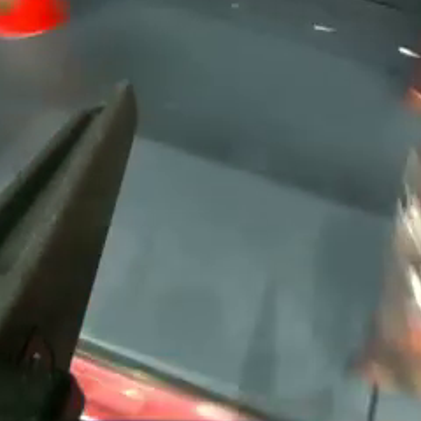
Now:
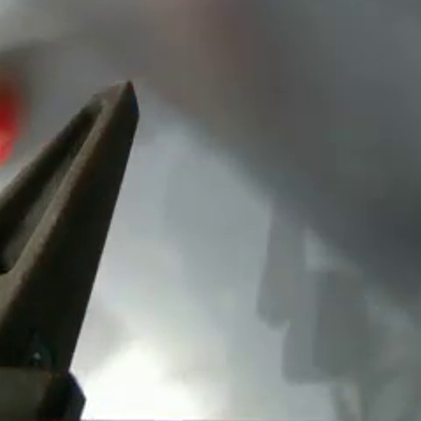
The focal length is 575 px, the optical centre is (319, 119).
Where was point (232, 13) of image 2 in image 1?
[76, 47]
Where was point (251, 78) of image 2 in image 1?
[102, 83]
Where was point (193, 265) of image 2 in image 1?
hidden
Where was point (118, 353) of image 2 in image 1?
hidden
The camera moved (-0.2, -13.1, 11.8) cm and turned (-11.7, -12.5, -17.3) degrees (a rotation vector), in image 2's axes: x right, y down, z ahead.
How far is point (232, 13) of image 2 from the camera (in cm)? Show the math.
Match in image 1: (76, 47)
Lens distortion: small
With the camera's turn undone = (76, 47) rotated by (11.7, 12.5, 17.3) degrees = (252, -119)
Shift in y = -119 − 13 = -132 px
Pixels from centre = -119 − 119 = -238 px
Depth = (focal length × move down − pixels from centre × move ahead) / shift = (575 × (-13.1) − (-238) × 11.8) / (-132) = (-7532.5 − (-2808.4)) / (-132) = -4724.1 / (-132) = 35.8 cm
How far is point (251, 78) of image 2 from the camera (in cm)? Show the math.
Match in image 1: (102, 83)
Lens distortion: small
With the camera's turn undone = (102, 83) rotated by (11.7, 12.5, 17.3) degrees = (266, -76)
Shift in y = -76 − 78 = -154 px
Pixels from centre = -76 − 119 = -195 px
Depth = (focal length × move down − pixels from centre × move ahead) / shift = (575 × (-13.1) − (-195) × 11.8) / (-154) = (-7532.5 − (-2301)) / (-154) = -5231.5 / (-154) = 34.0 cm
